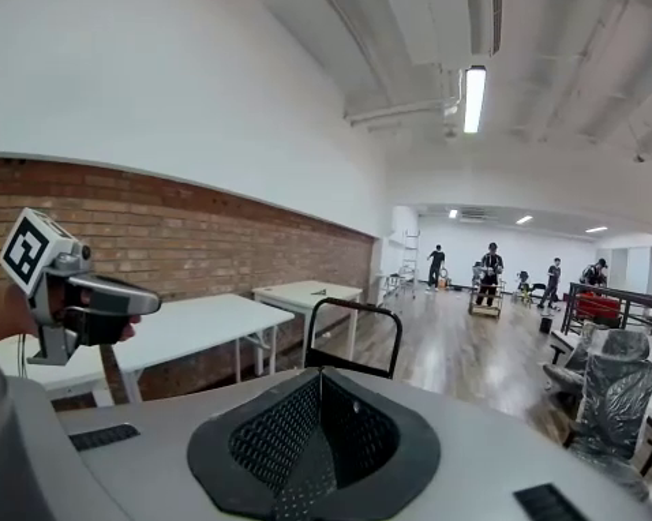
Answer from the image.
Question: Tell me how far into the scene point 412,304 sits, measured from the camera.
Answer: about 4.42 m

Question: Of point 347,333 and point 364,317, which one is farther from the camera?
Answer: point 364,317

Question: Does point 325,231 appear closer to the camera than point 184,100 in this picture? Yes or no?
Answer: no

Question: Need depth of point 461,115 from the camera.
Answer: about 2.19 m

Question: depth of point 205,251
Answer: about 1.17 m

